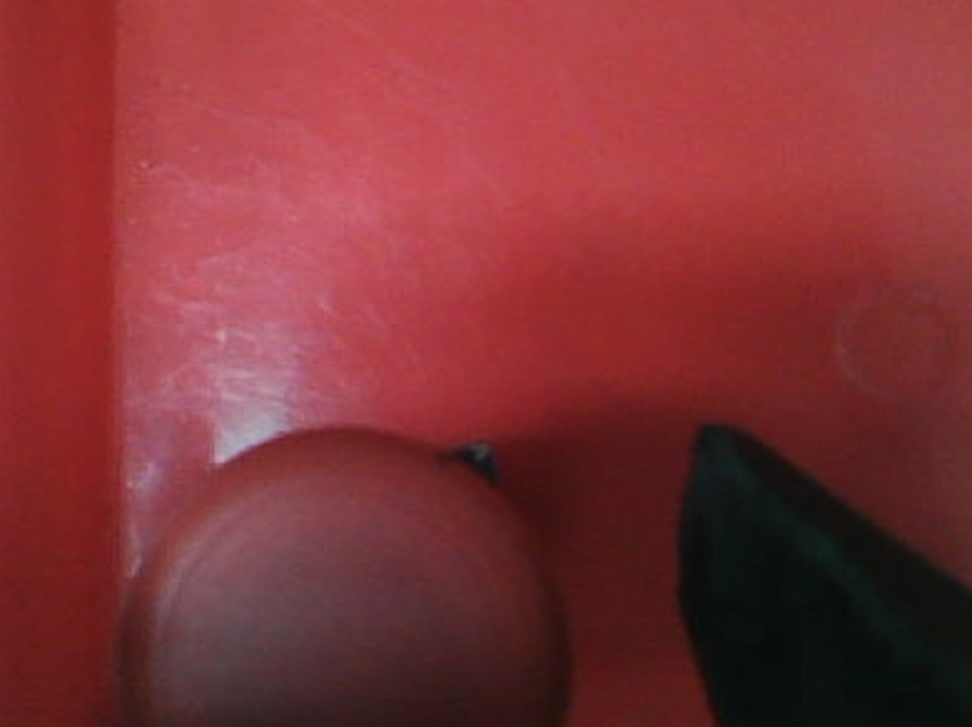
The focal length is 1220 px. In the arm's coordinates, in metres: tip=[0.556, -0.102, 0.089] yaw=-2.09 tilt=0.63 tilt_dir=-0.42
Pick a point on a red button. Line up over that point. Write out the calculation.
Red button: pixel (345, 621)
Spot straight below the gripper: (347, 531)
Error right in the picture ~ 0.001 m
Error up in the picture ~ -0.008 m
Picture right, in the arm's axes = (cos(yaw), sin(yaw)) = (cos(-2.09), sin(-2.09)) = (-0.496, -0.868)
Picture up, in the arm's axes = (-sin(yaw), cos(yaw)) = (0.868, -0.496)
Move = error right * picture right + error up * picture up = 0.001 * (-0.496, -0.868) + (-0.008) * (0.868, -0.496) = (-0.007, 0.003) m
New position = tip + move = (0.556, -0.102) + (-0.007, 0.003) = (0.549, -0.099) m
Length of the move = sqrt((-0.007)**2 + 0.003**2) = 0.008 m
Lined up to begin with (within 0.02 m)? 0.008 < 0.02, so yes
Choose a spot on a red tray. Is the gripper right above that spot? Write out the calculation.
Red tray: pixel (571, 75)
Spot straight below the gripper: (347, 531)
Error right in the picture ~ 0.032 m
Error up in the picture ~ 0.067 m
Picture right, in the arm's axes = (cos(yaw), sin(yaw)) = (cos(-2.09), sin(-2.09)) = (-0.496, -0.868)
Picture up, in the arm's axes = (-sin(yaw), cos(yaw)) = (0.868, -0.496)
Move = error right * picture right + error up * picture up = 0.032 * (-0.496, -0.868) + 0.067 * (0.868, -0.496) = (0.042, -0.061) m
New position = tip + move = (0.556, -0.102) + (0.042, -0.061) = (0.598, -0.163) m
Length of the move = sqrt(0.042**2 + (-0.061)**2) = 0.074 m
Lined up (within 0.02 m)? 0.074 >= 0.02, so no
